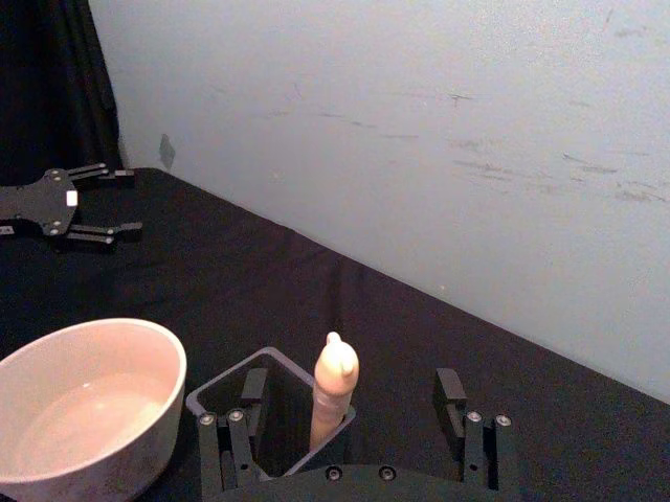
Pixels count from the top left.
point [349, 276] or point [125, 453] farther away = Point [349, 276]
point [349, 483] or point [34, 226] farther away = Point [34, 226]
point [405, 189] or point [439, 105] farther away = Point [405, 189]
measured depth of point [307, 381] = 19.9 cm
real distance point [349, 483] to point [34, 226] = 36.9 cm
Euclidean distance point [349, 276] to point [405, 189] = 12.5 cm
